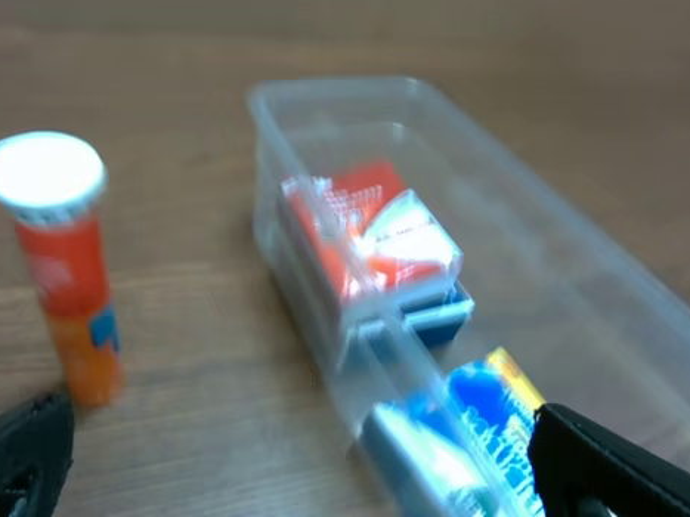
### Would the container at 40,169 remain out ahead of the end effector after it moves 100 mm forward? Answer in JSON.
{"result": false}

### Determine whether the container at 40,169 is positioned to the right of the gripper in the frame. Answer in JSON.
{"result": false}

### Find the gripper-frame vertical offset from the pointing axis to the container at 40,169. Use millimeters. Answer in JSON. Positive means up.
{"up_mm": 31}

